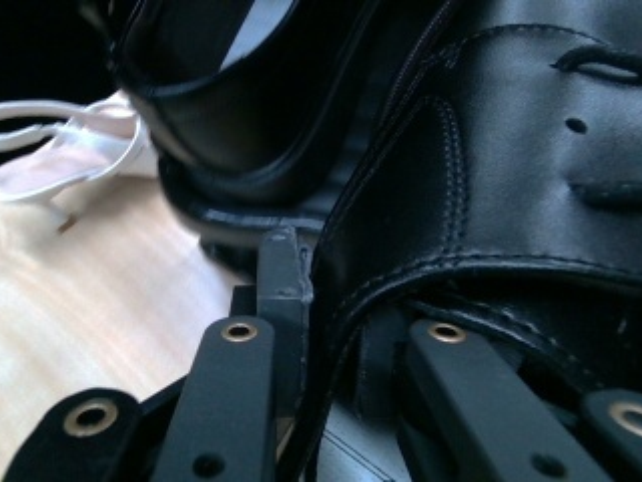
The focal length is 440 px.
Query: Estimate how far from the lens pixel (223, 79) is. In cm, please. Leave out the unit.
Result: 15.3
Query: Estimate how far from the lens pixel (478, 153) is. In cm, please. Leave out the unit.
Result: 9.3
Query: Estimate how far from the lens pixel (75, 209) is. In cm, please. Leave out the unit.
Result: 38.4
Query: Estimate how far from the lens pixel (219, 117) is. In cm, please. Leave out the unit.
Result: 16.4
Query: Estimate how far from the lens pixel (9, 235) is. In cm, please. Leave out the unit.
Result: 37.4
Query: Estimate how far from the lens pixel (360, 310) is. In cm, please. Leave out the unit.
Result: 8.2
